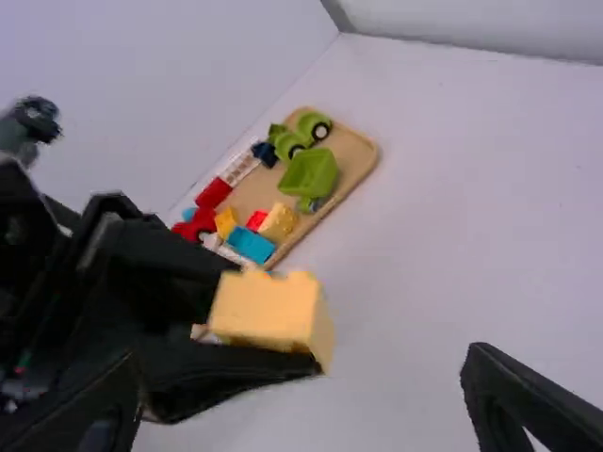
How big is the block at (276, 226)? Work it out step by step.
Physical size ≈ 5.0 cm
Edge pixels: (268, 239), (289, 207)
Size in pixels = sqrt((289 - 268)^2 + (239 - 207)^2) = 38 px
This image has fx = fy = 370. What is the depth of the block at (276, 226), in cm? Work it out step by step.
Depth = focal length * physical size / size in pixels = 370 * 5.0 / 38 = 48.7 cm
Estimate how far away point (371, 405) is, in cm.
30.2
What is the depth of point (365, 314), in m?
0.355
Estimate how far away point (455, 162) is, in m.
0.390
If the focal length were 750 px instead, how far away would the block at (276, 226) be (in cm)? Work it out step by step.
Depth = focal length * physical size / size in pixels = 750 * 5.0 / 38 = 98.7 cm
